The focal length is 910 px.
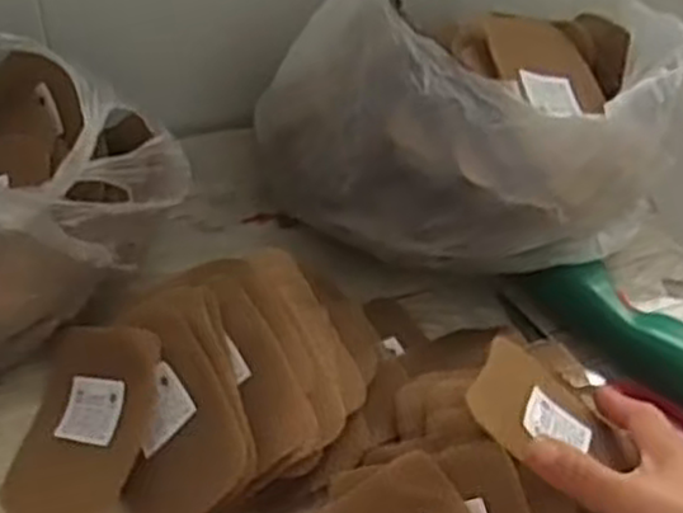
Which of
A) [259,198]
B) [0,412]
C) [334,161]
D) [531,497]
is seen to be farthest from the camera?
[259,198]

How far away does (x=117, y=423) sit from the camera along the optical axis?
0.530 m

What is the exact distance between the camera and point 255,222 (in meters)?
0.707

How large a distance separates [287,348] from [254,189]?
226 mm

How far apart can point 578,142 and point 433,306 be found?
0.171 m

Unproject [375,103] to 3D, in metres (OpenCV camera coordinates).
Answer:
(0.021, -0.100, 0.615)

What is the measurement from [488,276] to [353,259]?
9.9cm

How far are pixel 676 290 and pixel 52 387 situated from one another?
448 mm

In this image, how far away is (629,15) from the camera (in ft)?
2.249

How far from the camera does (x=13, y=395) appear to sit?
22.81 inches

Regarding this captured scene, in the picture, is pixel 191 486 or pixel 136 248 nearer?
pixel 191 486

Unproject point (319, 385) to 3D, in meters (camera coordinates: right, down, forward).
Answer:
(-0.013, 0.075, 0.524)

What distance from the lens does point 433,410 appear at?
0.535 meters

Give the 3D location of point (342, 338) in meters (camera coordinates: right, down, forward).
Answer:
(0.000, 0.052, 0.571)

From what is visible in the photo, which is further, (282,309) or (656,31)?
(656,31)

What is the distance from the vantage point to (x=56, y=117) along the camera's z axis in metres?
0.628

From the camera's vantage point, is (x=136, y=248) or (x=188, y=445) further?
(x=136, y=248)

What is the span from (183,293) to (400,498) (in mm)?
180

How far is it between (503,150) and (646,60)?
150mm

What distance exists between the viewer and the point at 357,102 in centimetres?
61.7

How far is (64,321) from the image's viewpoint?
0.574 meters

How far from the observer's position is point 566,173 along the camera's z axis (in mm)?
561

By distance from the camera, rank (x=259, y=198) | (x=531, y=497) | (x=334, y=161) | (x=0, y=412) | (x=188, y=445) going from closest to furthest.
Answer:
(x=531, y=497) < (x=188, y=445) < (x=0, y=412) < (x=334, y=161) < (x=259, y=198)
